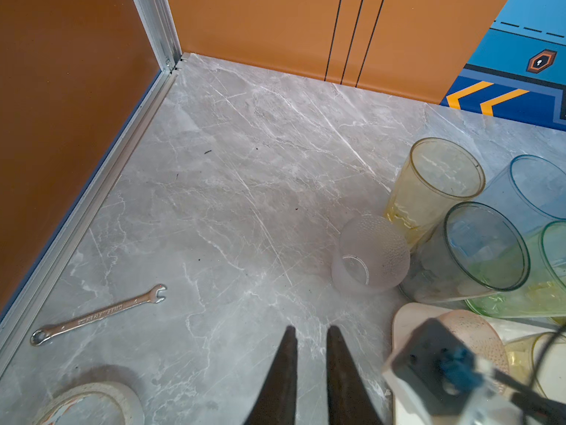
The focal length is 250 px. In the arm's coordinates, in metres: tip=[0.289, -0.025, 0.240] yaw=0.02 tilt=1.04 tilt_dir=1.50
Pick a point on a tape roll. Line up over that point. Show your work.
Tape roll: pixel (90, 404)
Spot straight below the gripper: (280, 359)
Gap right in the image ≈ -0.176 m
Gap up in the image ≈ -0.032 m
Image right, in the arm's axes = (cos(yaw), sin(yaw)) = (cos(0.02), sin(0.02)) = (1.000, 0.020)
Image up, in the arm's axes = (-sin(yaw), cos(yaw)) = (-0.020, 1.000)
Move = gap right × image right + gap up × image up = -0.176 × (1.000, 0.020) + (-0.032) × (-0.020, 1.000) = (-0.175, -0.036) m
New position = tip + move = (0.289, -0.025) + (-0.175, -0.036) = (0.114, -0.061) m
Length of the move = √((-0.175)² + (-0.036)²) = 0.179 m
Lined up before moving (within 0.02 m)? 0.179 ≥ 0.02, so no
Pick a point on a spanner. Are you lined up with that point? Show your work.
Spanner: pixel (97, 315)
Spot straight below the gripper: (280, 359)
Gap right in the image ≈ -0.206 m
Gap up in the image ≈ 0.042 m
Image right, in the arm's axes = (cos(yaw), sin(yaw)) = (cos(0.02), sin(0.02)) = (1.000, 0.020)
Image up, in the arm's axes = (-sin(yaw), cos(yaw)) = (-0.020, 1.000)
Move = gap right × image right + gap up × image up = -0.206 × (1.000, 0.020) + 0.042 × (-0.020, 1.000) = (-0.207, 0.038) m
New position = tip + move = (0.289, -0.025) + (-0.207, 0.038) = (0.082, 0.013) m
Length of the move = √((-0.207)² + 0.038²) = 0.210 m
Lined up (within 0.02 m)? 0.210 ≥ 0.02, so no
